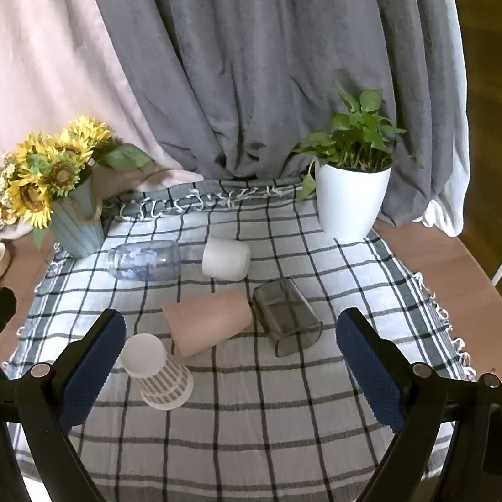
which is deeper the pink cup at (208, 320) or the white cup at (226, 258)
the white cup
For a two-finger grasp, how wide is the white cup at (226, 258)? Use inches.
2.9 inches
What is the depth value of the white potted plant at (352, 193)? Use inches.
16.6 inches
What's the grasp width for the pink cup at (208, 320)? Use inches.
2.6 inches
